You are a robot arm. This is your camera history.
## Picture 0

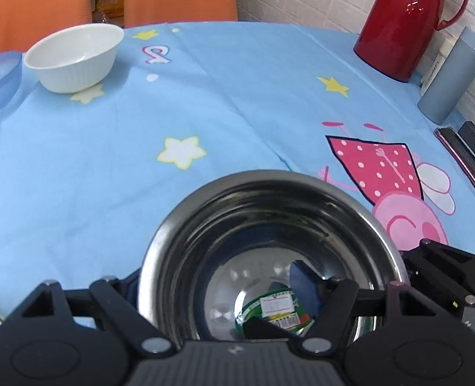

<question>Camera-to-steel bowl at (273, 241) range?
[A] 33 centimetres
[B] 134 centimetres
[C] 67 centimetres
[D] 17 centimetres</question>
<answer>D</answer>
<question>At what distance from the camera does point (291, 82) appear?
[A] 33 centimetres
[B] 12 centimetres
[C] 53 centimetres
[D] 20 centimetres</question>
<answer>A</answer>
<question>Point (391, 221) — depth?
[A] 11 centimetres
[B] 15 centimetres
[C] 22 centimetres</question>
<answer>C</answer>
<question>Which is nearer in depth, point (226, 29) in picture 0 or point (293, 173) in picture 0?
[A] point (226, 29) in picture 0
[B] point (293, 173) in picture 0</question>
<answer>B</answer>
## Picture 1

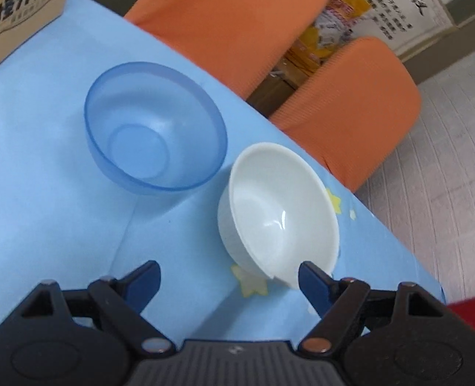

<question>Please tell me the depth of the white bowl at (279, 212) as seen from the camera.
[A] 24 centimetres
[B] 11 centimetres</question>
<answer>A</answer>
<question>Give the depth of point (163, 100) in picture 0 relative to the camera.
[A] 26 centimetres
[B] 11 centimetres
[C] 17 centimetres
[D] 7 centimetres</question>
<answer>A</answer>
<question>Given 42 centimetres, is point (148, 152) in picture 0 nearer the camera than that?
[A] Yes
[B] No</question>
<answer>A</answer>
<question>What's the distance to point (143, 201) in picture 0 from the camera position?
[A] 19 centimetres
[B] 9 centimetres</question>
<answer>A</answer>
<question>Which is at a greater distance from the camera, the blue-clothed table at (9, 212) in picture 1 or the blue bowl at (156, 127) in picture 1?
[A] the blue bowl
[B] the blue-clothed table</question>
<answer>A</answer>
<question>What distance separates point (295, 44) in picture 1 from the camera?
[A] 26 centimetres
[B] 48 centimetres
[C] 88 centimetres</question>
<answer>C</answer>
